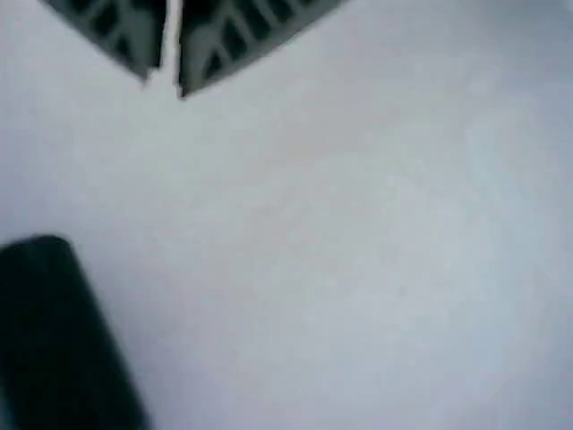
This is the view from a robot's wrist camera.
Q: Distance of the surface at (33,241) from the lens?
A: approximately 20.4 centimeters
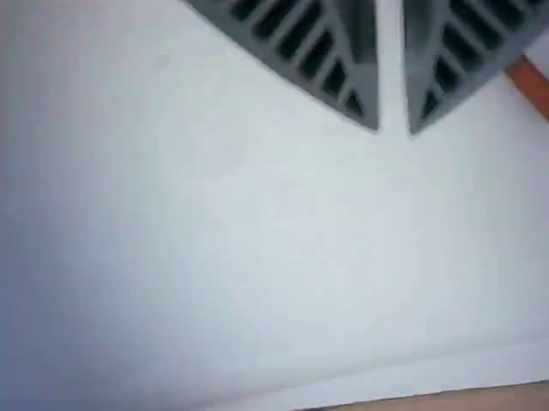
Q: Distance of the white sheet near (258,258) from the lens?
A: approximately 29.0 centimeters
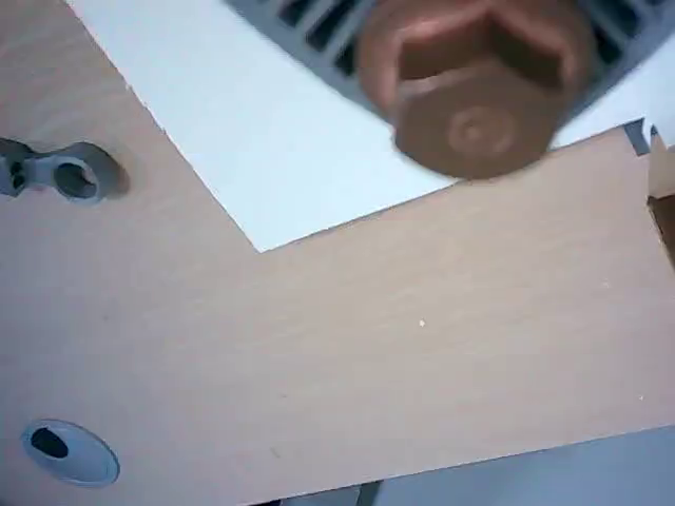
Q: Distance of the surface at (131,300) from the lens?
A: approximately 27.8 centimeters
